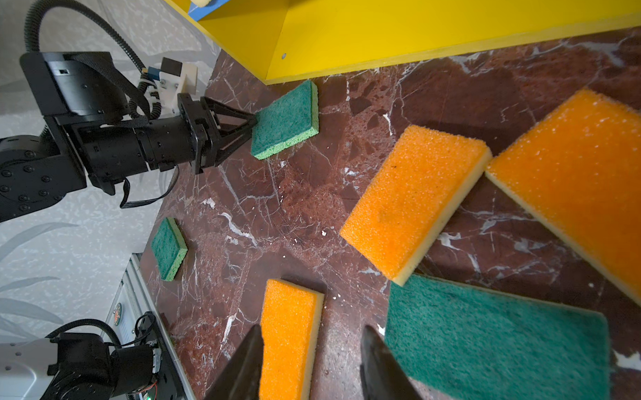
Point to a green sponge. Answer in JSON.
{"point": [490, 345]}
